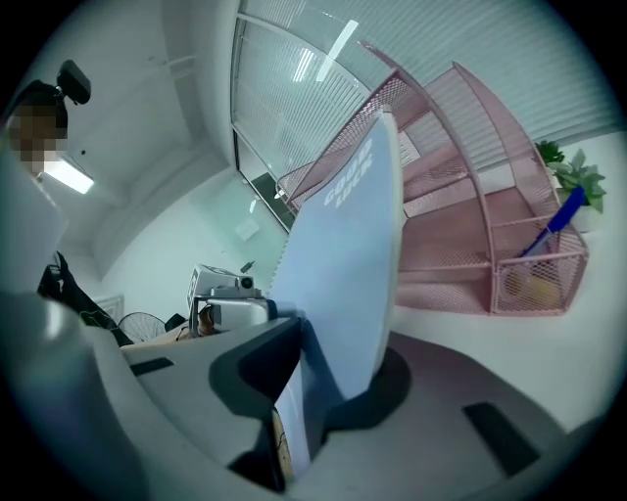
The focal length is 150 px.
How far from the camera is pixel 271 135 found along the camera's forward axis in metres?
0.934

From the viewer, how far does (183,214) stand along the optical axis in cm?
166.7

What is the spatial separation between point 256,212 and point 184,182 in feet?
4.352

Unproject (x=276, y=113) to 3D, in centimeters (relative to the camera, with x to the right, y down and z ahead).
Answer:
(-23.8, -86.1, 75.3)

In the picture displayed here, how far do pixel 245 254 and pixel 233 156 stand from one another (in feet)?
4.460

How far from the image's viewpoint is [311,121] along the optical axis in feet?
2.133

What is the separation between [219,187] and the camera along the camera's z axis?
1.849 m

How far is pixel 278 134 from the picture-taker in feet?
2.893

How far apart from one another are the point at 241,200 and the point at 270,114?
4.525 feet

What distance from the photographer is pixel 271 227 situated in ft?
6.757

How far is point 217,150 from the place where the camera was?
6.354 feet

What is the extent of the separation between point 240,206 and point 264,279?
1.070 m

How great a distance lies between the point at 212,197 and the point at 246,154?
77.2 centimetres

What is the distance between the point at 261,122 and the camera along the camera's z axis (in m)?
0.905

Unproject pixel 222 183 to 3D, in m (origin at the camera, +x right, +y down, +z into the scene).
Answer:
(-1.322, -0.924, 1.867)

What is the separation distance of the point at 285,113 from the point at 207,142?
2.233 metres

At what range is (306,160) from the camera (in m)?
0.889

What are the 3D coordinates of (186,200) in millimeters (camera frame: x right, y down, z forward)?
(-1814, -667, 1683)

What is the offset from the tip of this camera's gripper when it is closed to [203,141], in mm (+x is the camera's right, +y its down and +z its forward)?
(-1870, -1849, 1742)
